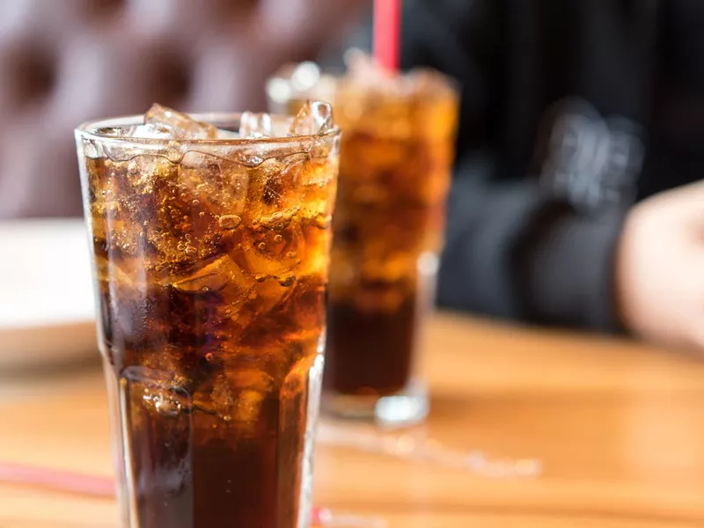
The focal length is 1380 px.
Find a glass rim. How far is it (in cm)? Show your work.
Pixel: (203, 117)
Opposite edges: (74, 130), (338, 133)
Span in the image = sqrt((338 - 74)**2 + (133 - 130)**2) = 264 px
Real span ~ 8.7 cm
Depth = focal length * real span / span in the image = 1380 * 8.7 / 264 = 45.5 cm
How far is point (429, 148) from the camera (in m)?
0.601
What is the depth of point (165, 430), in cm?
46.2
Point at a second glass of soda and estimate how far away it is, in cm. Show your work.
Pixel: (380, 229)
Opposite edges: (367, 60), (380, 421)
Span in the image = sqrt((380 - 367)**2 + (421 - 60)**2) = 361 px
Real span ~ 16.0 cm
Depth = focal length * real span / span in the image = 1380 * 16.0 / 361 = 61.2 cm
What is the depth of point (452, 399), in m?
0.623
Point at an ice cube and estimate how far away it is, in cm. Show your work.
Pixel: (178, 124)
Opposite edges: (144, 114), (216, 135)
Span in the image = sqrt((216 - 144)**2 + (135 - 114)**2) = 75 px
Real span ~ 2.5 cm
Depth = focal length * real span / span in the image = 1380 * 2.5 / 75 = 46.0 cm
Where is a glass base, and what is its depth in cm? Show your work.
Pixel: (381, 407)
Opposite edges: (322, 407), (429, 406)
Span in the image = sqrt((429 - 322)**2 + (407 - 406)**2) = 107 px
Real span ~ 4.7 cm
Depth = focal length * real span / span in the image = 1380 * 4.7 / 107 = 60.6 cm
